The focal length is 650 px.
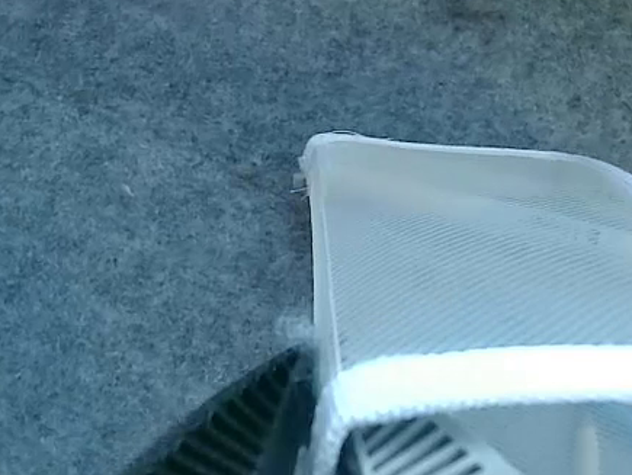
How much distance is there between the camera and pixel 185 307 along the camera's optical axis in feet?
0.975

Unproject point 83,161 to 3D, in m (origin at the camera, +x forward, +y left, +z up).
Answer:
(0.309, 0.107, 0.035)

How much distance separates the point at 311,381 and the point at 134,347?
0.191 m

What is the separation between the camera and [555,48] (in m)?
0.312

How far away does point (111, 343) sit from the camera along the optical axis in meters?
0.295

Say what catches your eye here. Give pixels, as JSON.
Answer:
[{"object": "pouch", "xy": [517, 257]}]

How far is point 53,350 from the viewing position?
296mm

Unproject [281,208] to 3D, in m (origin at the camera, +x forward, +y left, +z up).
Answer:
(0.303, 0.016, 0.013)

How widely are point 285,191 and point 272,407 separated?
19.9 centimetres

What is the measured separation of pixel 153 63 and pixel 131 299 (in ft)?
0.366

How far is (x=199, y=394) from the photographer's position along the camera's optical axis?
291 mm

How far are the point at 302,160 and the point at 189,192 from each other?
2.13 inches

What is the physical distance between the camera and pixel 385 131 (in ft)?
1.009

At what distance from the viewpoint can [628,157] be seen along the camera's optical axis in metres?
0.303

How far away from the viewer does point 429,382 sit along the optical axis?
4.15 inches
